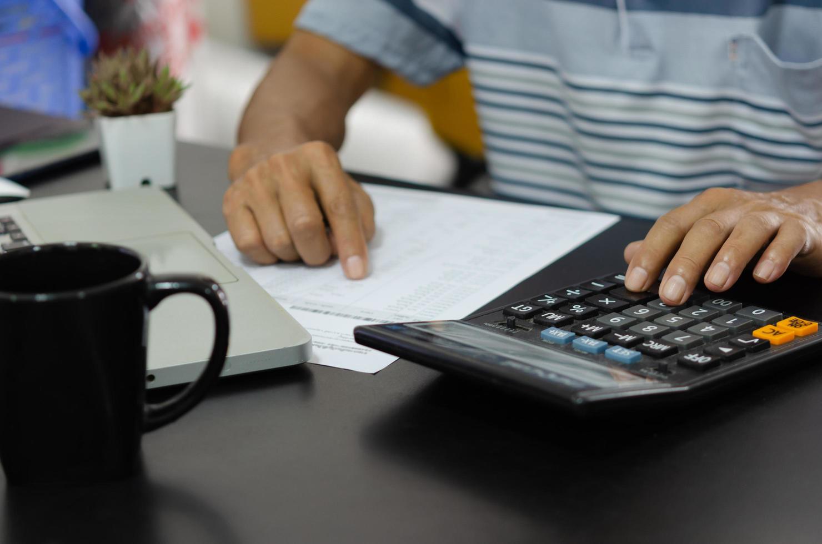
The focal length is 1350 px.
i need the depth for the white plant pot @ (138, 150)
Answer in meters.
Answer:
0.944 meters
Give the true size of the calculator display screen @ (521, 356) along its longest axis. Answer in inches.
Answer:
5.0 inches
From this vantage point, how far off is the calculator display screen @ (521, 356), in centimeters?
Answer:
62.4 centimeters
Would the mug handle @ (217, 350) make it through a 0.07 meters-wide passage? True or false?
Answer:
True
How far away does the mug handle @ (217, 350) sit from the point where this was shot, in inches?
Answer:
23.1 inches
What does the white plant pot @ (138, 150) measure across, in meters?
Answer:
0.064 meters
